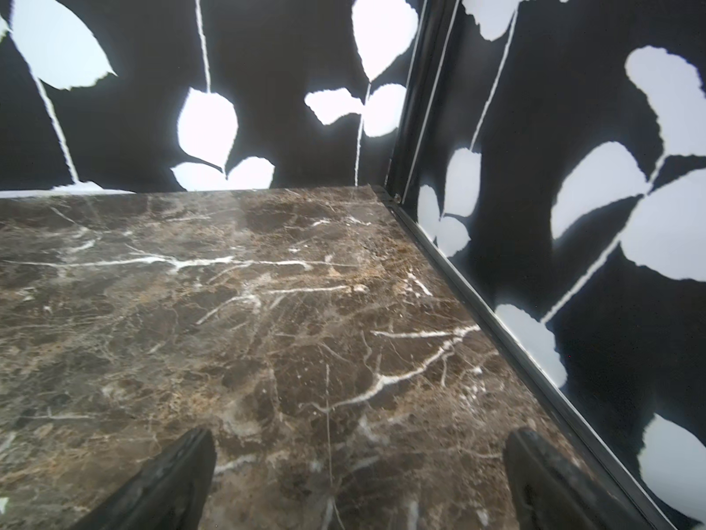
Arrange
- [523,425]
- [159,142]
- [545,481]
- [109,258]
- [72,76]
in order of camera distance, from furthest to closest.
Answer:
[159,142]
[72,76]
[109,258]
[523,425]
[545,481]

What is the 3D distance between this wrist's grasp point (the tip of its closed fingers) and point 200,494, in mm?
48

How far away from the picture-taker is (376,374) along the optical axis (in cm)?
22.7

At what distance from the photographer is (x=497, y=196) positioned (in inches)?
13.26

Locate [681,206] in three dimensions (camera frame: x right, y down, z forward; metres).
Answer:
(0.224, -0.037, 0.201)

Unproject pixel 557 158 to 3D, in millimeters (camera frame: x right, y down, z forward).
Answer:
(188, -91, 273)

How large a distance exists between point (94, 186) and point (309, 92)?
294 millimetres

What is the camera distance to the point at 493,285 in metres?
0.35

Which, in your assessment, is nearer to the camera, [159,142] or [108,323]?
[108,323]

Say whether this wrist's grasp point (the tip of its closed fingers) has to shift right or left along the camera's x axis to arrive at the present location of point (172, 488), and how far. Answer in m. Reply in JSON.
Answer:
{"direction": "left", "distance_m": 0.047}

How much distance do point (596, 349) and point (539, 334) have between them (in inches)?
2.02

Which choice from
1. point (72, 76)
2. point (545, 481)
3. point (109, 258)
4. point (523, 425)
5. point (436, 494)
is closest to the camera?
point (545, 481)

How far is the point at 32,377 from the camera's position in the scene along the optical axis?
186 millimetres

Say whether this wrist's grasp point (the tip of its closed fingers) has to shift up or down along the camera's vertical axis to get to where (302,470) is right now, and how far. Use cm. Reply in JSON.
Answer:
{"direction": "down", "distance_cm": 6.2}

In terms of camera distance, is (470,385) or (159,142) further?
(159,142)

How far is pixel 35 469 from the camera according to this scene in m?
0.16

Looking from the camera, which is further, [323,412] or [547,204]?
[547,204]

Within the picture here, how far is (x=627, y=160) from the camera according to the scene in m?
0.23

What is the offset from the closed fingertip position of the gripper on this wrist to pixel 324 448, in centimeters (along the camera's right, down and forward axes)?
(-1.9, 5.5, 9.0)

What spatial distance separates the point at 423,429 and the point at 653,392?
181 millimetres

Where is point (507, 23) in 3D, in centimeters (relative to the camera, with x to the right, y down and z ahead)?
(15.8, -23.0, 30.5)

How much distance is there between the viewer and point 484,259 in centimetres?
36.3

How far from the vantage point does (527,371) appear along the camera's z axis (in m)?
0.26

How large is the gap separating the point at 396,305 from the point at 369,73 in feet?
1.00

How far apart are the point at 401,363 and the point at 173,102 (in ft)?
1.23

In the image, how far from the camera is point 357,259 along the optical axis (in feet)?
1.06

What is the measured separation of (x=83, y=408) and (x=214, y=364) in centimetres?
7.3
